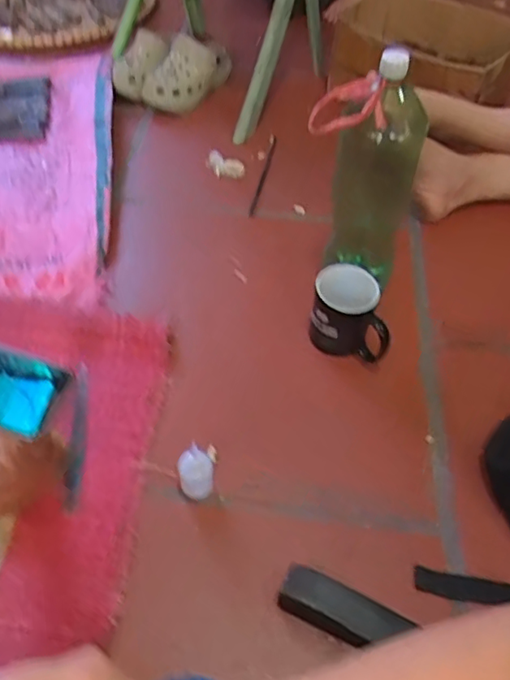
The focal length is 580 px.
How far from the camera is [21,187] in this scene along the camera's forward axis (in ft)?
3.154

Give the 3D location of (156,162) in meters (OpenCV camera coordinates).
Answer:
(-0.176, -0.316, 1.024)

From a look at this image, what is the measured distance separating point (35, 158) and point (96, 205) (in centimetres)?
20.6

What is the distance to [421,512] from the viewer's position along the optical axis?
65.5 centimetres

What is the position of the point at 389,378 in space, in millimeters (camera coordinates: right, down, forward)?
(179, 51, 777)

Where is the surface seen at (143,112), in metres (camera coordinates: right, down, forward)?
(-0.215, -0.437, 1.100)

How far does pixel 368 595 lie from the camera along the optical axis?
1.965ft

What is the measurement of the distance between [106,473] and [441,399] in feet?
1.406

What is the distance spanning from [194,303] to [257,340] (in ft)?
0.389

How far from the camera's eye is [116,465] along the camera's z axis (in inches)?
26.40

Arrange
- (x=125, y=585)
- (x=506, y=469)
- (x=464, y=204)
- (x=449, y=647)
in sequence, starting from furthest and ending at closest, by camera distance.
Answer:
(x=464, y=204) > (x=506, y=469) > (x=125, y=585) > (x=449, y=647)

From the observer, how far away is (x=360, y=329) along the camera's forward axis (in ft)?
2.396

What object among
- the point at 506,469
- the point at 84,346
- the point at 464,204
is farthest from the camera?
the point at 464,204

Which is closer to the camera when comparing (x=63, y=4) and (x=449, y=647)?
(x=449, y=647)

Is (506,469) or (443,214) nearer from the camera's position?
(506,469)

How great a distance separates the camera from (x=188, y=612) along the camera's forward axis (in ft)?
1.910

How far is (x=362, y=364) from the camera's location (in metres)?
0.779

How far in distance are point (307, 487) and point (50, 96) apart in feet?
3.043

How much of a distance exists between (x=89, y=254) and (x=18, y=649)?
52.4 centimetres

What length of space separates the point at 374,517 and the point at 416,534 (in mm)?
47

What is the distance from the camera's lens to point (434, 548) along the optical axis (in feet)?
2.071

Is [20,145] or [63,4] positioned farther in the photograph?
[63,4]

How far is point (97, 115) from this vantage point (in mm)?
1043
